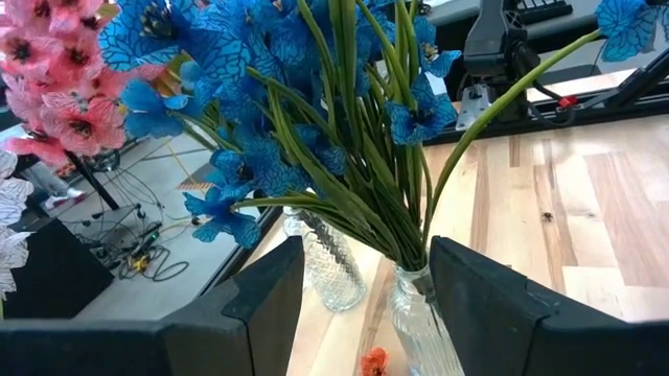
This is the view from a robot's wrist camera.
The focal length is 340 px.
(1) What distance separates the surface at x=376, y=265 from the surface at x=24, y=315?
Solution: 253.7 cm
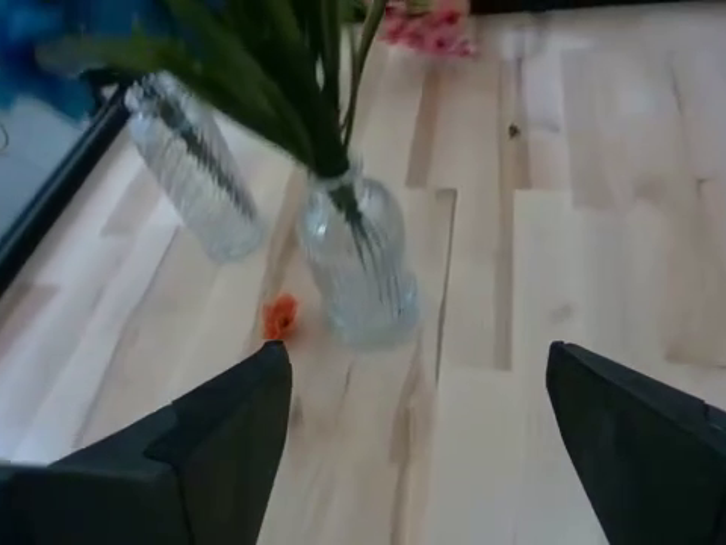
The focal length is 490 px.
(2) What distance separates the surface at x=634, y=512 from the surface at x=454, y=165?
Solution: 35.9 cm
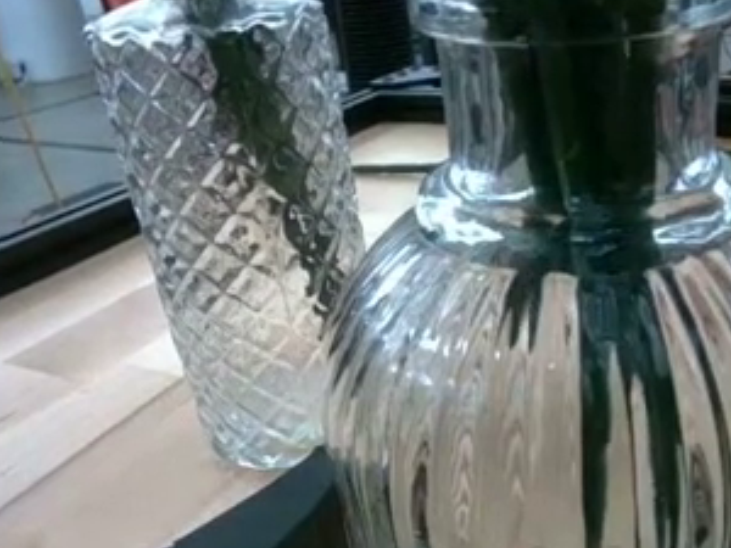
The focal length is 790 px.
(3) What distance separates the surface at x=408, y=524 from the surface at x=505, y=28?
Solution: 4.8 cm
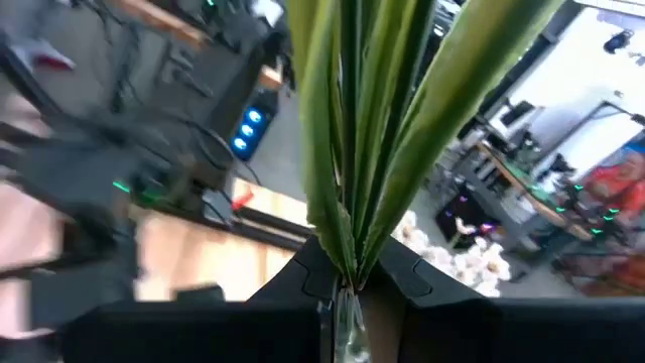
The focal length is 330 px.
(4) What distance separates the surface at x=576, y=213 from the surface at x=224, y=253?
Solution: 374.2 cm
